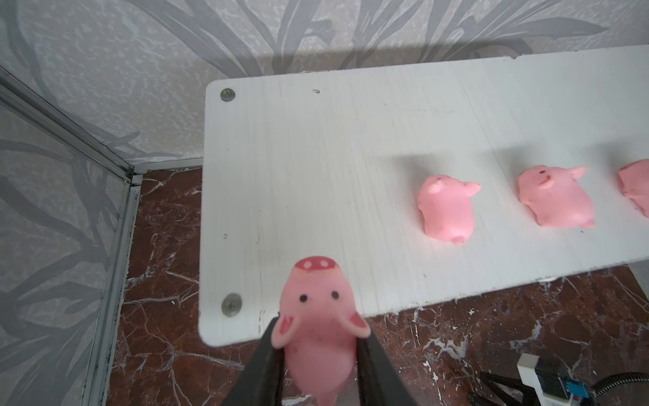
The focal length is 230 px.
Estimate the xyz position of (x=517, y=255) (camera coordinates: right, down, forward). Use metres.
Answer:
(0.140, 0.036, 0.163)

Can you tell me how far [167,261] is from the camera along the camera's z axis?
1.589 ft

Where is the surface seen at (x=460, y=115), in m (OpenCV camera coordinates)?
(0.125, -0.073, 0.206)

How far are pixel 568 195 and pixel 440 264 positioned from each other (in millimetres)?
98

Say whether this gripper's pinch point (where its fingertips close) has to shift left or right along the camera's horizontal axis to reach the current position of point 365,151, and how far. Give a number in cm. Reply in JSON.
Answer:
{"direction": "right", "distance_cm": 3.5}

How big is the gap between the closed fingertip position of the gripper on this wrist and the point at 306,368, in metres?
0.016

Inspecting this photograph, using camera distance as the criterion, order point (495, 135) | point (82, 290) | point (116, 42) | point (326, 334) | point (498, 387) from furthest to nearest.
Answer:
point (82, 290) → point (498, 387) → point (116, 42) → point (495, 135) → point (326, 334)

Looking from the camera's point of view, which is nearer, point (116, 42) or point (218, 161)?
point (218, 161)

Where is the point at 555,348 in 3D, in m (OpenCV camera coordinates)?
(0.467, 0.274, 0.456)

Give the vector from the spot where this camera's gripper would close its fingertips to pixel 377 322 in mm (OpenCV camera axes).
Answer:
(111, 177, 367)

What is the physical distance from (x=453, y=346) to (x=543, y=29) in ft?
1.928

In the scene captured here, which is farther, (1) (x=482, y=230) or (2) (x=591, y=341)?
(2) (x=591, y=341)

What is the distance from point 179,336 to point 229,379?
121 millimetres

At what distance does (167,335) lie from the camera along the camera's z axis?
1.432 ft

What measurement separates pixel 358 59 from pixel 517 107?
29.1 centimetres

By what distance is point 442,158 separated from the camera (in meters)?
0.189

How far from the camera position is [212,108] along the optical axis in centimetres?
19.5

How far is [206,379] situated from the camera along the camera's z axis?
0.414 metres

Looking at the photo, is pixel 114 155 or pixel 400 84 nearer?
pixel 400 84

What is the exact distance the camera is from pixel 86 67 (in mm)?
362

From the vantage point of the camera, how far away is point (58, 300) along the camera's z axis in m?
0.415

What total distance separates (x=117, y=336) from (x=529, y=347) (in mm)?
806

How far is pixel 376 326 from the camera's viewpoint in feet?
1.503

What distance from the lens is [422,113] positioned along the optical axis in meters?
0.205

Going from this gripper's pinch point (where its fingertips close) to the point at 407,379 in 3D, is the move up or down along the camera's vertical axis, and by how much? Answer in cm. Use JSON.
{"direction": "down", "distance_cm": 26.0}

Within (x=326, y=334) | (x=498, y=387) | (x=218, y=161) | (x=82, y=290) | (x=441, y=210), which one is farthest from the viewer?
(x=82, y=290)

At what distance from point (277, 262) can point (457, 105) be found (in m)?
0.205
